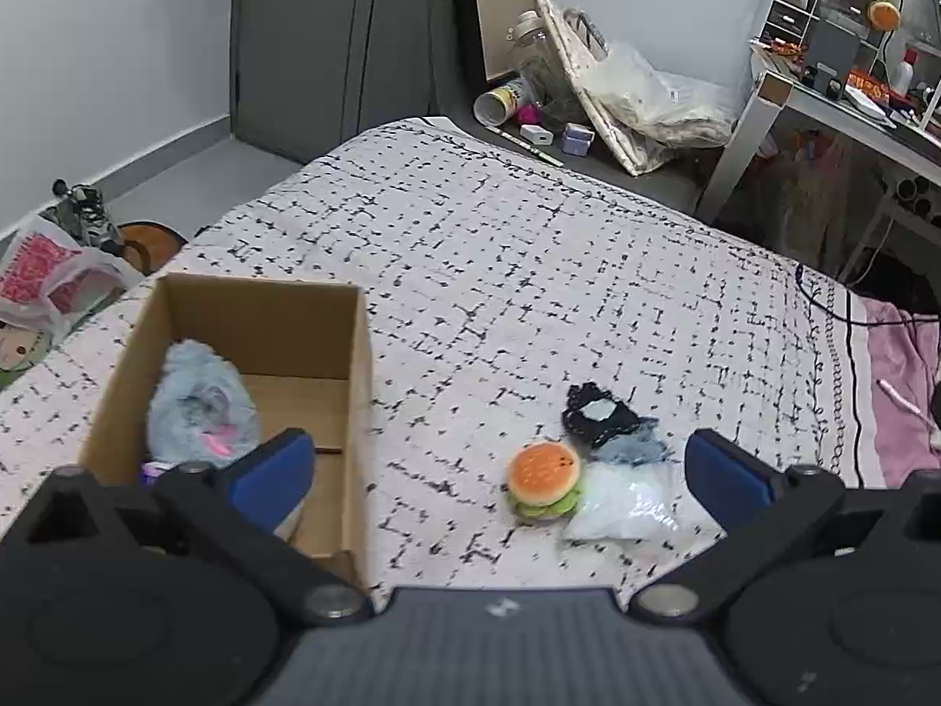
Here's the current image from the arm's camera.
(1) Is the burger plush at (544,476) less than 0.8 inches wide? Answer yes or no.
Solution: no
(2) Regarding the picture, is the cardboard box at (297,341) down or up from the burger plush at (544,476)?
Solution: up
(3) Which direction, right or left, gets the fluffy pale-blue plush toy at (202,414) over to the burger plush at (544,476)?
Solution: right
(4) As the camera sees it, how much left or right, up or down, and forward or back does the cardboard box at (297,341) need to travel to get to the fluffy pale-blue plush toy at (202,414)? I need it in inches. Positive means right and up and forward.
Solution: -1.5, -1.6, -3.3
